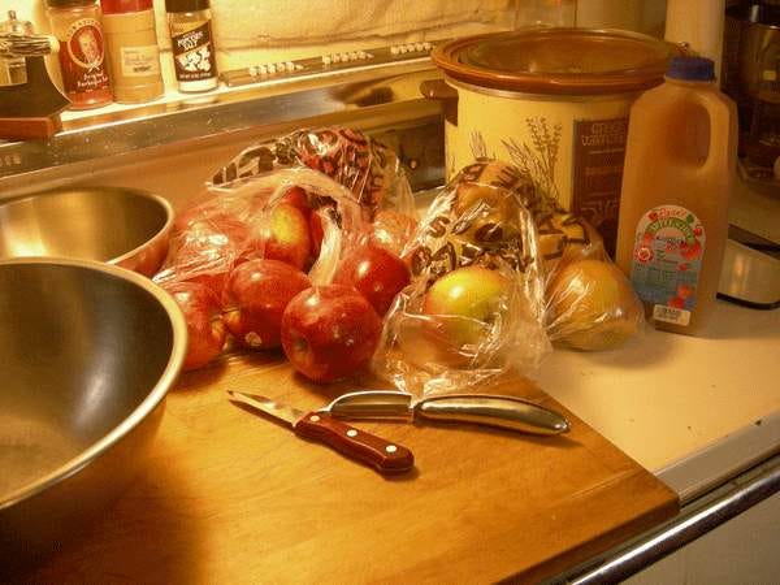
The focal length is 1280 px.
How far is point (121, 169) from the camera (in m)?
1.26
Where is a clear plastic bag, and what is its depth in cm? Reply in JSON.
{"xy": [468, 287], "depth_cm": 106.4}
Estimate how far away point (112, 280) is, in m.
1.01
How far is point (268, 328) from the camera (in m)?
1.09
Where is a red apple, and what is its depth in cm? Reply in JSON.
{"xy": [329, 332], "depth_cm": 103.5}
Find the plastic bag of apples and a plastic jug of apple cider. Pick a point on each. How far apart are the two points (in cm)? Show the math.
Plastic bag of apples: at (287, 271), depth ≈ 111.5 cm
Plastic jug of apple cider: at (679, 195), depth ≈ 108.4 cm
Difference in the image plane ≈ 33.9 cm
Depth difference = 111.5 - 108.4 = 3.1 cm
Straight-line distance = √(difference in the image plane² + depth difference²) = √(33.9² + 3.1²) = 34.0 cm
